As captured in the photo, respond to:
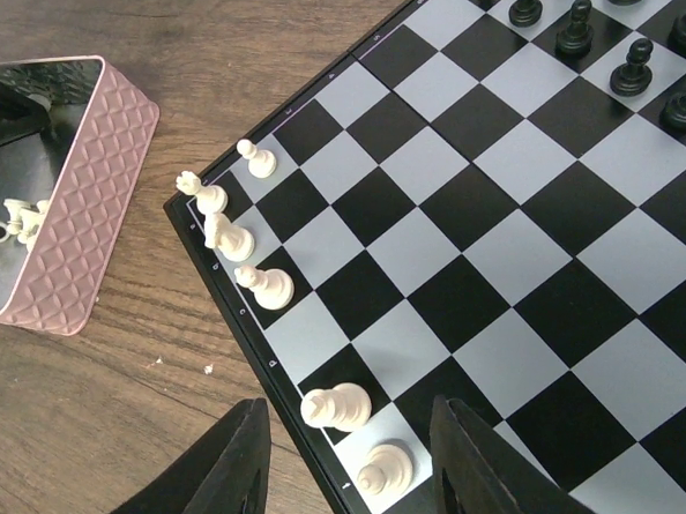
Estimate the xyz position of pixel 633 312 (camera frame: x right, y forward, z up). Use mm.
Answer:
(111, 170, -21)

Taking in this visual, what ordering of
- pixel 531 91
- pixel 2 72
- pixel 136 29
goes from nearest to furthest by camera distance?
1. pixel 531 91
2. pixel 2 72
3. pixel 136 29

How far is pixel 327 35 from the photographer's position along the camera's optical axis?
29.3 cm

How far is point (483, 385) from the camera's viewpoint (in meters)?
0.18

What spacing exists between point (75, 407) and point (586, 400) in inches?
10.55

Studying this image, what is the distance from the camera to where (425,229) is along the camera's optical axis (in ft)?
0.68

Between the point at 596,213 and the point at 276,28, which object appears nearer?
the point at 596,213

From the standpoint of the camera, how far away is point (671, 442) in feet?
0.50

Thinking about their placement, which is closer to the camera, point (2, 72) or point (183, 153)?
point (183, 153)

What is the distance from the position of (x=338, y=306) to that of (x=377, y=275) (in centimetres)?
2.3

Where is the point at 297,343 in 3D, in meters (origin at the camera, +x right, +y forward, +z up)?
(-0.021, 0.210, -0.041)

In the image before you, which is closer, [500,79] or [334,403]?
[334,403]

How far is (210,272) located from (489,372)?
0.485 feet

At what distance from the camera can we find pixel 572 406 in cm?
16.6

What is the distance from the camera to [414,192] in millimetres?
217

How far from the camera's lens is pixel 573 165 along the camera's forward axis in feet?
0.64

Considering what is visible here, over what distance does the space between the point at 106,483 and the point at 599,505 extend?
235 millimetres

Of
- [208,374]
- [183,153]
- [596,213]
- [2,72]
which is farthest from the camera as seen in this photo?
[2,72]

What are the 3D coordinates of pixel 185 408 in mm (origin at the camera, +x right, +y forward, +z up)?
(-84, 238, -81)

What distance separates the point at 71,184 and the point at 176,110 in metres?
0.09

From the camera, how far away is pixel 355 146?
0.777 feet

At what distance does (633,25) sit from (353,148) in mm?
141

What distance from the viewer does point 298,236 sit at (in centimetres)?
22.9
